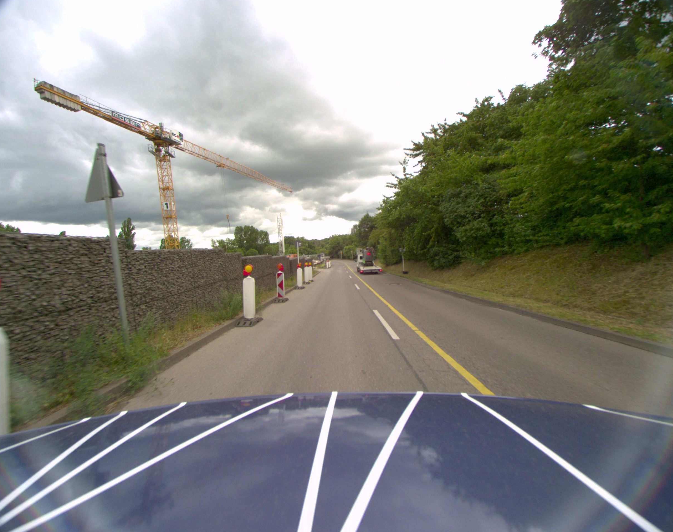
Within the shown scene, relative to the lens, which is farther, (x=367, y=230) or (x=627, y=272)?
(x=367, y=230)

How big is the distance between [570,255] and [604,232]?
277 centimetres

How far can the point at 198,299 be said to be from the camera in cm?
673

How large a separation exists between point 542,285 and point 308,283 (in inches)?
521

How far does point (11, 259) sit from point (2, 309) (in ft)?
1.92

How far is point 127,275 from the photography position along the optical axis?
4518mm

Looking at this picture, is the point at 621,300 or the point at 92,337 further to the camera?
the point at 621,300

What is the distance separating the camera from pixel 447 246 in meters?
15.7

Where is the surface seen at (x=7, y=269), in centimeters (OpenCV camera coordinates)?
(-381, 4, 291)

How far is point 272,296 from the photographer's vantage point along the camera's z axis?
1149 centimetres

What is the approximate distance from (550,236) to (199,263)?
12.3 m

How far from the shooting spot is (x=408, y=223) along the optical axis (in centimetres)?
1885

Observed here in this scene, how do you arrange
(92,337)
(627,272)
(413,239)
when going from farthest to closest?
(413,239) > (627,272) > (92,337)

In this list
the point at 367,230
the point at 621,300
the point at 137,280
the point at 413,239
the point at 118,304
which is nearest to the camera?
the point at 118,304

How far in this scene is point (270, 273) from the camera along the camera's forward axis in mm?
13671

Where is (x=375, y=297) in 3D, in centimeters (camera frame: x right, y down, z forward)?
(176, 141, 1139)

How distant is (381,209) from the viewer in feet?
60.4

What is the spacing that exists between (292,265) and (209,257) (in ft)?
42.4

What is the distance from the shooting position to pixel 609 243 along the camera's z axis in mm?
7355

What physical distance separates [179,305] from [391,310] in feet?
19.8

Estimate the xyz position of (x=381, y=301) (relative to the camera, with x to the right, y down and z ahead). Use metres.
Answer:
(1.82, 1.43, 10.11)

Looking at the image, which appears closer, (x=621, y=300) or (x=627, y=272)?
(x=621, y=300)

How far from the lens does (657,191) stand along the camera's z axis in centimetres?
630
